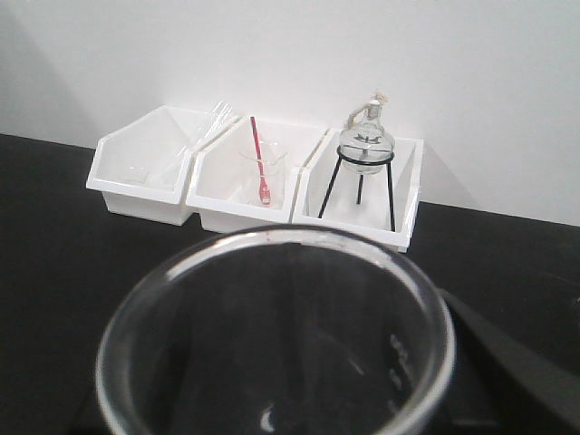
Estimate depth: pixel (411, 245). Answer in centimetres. It's 66.2 cm away.
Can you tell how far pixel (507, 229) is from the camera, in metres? It's roughly 0.706 m from the lens.
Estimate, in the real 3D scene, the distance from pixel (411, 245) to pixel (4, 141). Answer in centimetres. I'd say 83.9 cm.
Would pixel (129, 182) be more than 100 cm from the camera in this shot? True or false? false
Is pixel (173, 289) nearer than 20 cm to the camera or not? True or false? true
